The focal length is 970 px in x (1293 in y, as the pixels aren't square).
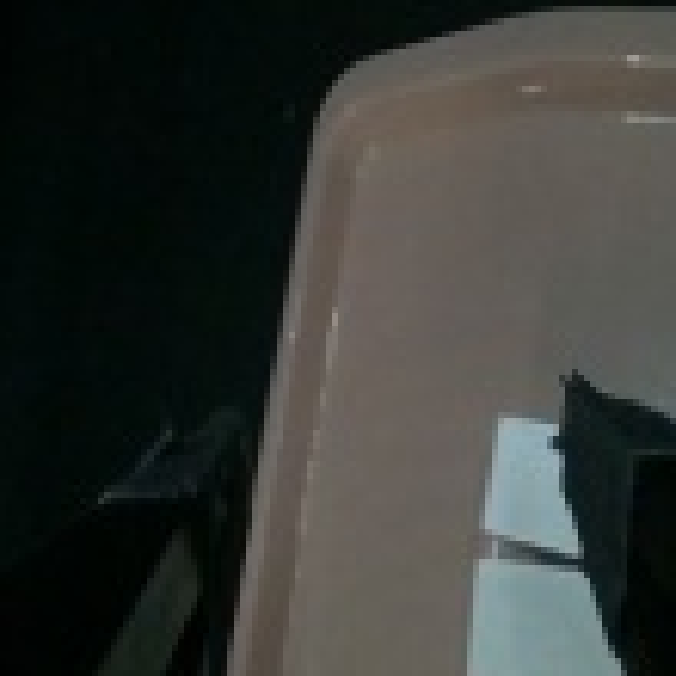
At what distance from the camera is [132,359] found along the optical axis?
38.3cm

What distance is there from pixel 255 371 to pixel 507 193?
10.6 centimetres

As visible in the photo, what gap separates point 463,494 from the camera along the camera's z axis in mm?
276

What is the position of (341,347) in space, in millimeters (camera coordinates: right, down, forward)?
(1, 2, 309)

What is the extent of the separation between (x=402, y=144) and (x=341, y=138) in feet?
0.068

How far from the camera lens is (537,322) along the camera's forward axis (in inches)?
10.73

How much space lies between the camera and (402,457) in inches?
11.37

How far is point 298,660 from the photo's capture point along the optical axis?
0.966 ft

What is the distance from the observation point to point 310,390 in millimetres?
309

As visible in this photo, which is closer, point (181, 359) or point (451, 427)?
point (451, 427)

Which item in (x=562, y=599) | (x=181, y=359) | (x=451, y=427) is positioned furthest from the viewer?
(x=181, y=359)

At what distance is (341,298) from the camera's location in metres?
0.313

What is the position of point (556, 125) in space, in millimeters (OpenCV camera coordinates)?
(64, -47, 282)

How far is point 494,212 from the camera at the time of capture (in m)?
0.288

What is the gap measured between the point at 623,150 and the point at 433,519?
9.5 cm

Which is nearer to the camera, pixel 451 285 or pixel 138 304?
pixel 451 285

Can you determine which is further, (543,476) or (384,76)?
(384,76)

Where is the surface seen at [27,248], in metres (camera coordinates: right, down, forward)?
(-0.141, -0.031, 0.442)

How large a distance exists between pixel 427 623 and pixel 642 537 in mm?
162

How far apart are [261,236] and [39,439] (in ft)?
0.412

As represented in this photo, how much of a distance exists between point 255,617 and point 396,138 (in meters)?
0.122

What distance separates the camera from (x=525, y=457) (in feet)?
0.715

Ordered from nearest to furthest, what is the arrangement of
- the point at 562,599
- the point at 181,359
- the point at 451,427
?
the point at 562,599 → the point at 451,427 → the point at 181,359
